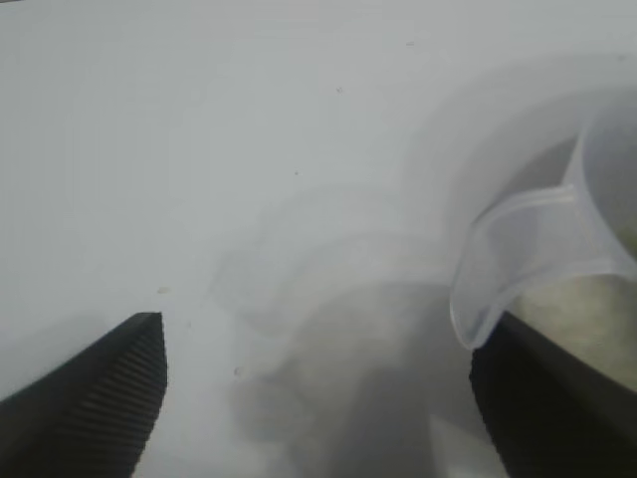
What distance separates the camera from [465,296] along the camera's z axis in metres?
0.169

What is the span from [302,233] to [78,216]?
0.286ft

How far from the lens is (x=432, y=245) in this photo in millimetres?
186

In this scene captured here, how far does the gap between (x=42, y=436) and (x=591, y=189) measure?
0.638 feet

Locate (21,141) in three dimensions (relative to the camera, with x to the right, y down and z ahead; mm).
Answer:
(-134, -37, 229)

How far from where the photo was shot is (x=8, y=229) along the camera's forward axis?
19.6 cm

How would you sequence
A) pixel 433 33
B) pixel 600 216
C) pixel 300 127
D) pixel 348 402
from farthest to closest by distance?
pixel 433 33 → pixel 300 127 → pixel 600 216 → pixel 348 402

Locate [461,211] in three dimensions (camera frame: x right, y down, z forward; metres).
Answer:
(0.052, -0.005, 0.196)

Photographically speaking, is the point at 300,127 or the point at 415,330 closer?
the point at 415,330

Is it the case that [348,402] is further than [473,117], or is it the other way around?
[473,117]

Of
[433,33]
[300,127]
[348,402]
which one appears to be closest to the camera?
[348,402]

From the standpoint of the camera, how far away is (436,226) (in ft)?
0.629

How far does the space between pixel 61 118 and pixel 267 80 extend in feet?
0.320

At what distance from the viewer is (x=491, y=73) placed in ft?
0.839

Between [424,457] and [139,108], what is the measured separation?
0.195m

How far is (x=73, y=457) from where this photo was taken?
3.19 inches

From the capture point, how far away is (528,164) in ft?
0.694

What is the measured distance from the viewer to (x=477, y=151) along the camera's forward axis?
21.8 centimetres

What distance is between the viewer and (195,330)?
16.6cm

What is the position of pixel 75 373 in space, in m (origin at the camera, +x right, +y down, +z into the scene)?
(-0.043, 0.026, 0.090)

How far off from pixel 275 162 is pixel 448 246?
0.263ft

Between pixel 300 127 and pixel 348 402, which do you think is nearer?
pixel 348 402

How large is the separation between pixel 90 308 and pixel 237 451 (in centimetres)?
7.1
